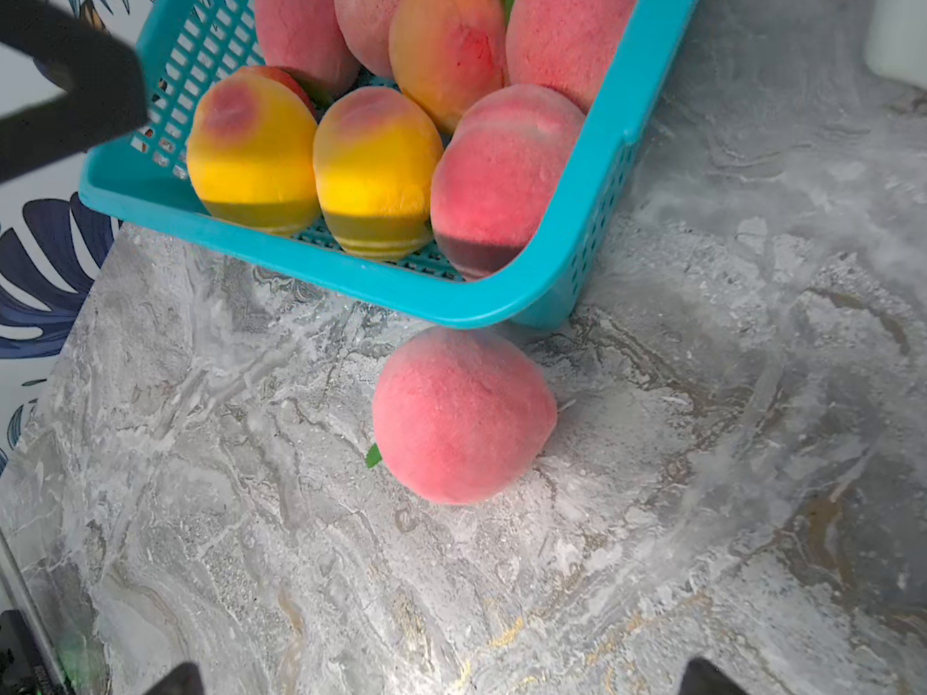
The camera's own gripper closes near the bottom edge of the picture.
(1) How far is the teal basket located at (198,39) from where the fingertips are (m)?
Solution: Approx. 0.427 m.
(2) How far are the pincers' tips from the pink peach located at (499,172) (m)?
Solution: Approx. 0.170 m.
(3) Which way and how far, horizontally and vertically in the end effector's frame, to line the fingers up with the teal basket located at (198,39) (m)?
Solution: Left by 0.180 m, up by 0.159 m.
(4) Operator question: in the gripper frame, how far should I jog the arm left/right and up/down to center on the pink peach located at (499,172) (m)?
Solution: Right by 0.019 m, up by 0.083 m.
